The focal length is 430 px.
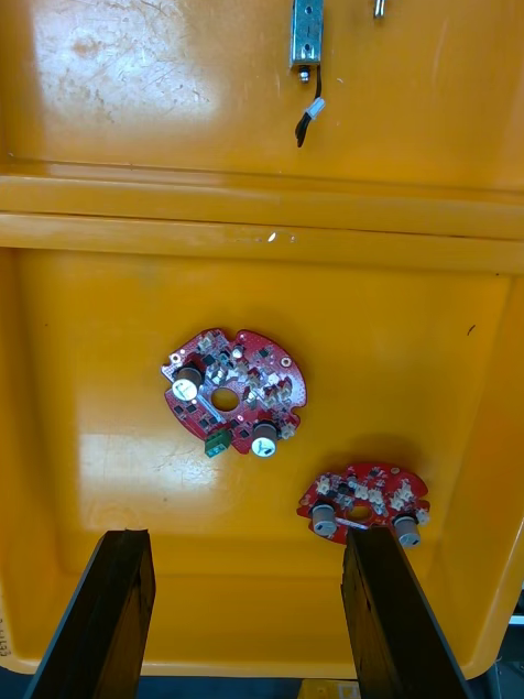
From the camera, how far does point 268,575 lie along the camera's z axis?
355 mm

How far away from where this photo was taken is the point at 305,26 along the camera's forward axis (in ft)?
0.656

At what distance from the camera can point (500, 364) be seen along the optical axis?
278mm

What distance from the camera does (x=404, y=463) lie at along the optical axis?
31.6 centimetres

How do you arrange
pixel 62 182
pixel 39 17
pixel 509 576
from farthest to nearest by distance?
1. pixel 509 576
2. pixel 39 17
3. pixel 62 182

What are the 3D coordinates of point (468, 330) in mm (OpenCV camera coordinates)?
(132, -12, 278)

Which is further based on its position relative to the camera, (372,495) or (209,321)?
(372,495)

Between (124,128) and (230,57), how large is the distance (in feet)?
0.217

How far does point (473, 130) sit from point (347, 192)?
10.3cm

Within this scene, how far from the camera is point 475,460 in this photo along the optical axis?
0.303 metres

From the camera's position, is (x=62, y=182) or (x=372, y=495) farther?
(x=372, y=495)

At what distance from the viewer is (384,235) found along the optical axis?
0.190 meters

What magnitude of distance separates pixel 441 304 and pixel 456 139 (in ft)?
0.309

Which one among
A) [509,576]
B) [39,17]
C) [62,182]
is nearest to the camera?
[62,182]

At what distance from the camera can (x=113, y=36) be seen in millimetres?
210

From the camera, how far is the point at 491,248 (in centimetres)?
19.3

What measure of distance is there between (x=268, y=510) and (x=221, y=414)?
0.093 meters

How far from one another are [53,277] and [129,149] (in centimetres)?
8.9

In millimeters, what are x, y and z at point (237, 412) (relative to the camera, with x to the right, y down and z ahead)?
(-16, 41, 287)

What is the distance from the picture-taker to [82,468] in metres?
0.311

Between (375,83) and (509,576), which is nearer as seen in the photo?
(375,83)

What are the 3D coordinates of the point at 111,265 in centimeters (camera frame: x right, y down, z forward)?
(-8.9, -5.0, 25.3)

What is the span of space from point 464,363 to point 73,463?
0.917 ft
